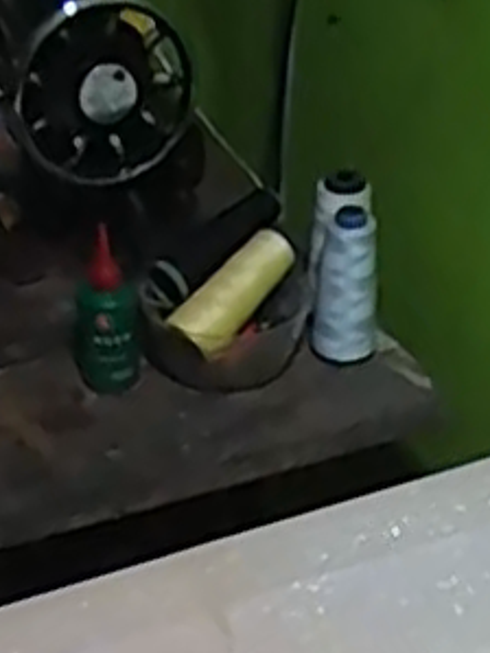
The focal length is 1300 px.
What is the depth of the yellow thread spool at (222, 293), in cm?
92.9
